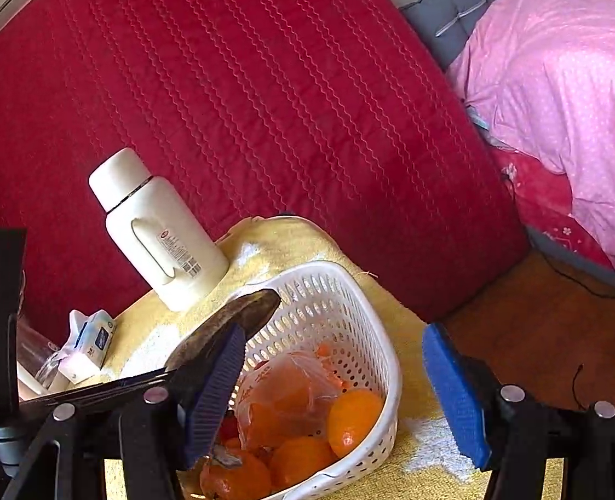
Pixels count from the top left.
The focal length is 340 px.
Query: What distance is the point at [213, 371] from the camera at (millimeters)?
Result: 91 mm or so.
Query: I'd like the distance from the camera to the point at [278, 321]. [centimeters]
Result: Depth: 25.5 cm.
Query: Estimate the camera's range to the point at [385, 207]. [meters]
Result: That's 0.999 m.
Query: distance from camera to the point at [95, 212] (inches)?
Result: Looks like 36.6 in.
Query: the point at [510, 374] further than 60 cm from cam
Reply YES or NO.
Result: YES
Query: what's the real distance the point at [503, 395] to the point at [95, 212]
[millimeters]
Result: roughly 1145 mm
